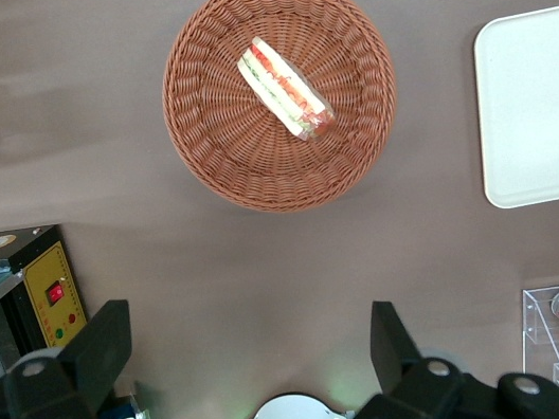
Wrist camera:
Question: I need to line up with the sandwich at (285, 88). How far sideways?
Answer: Should be 1.5 cm to the right.

Question: I need to line up with the round reddish-brown basket at (208, 128). How far sideways?
Answer: Should be 9.2 cm to the left.

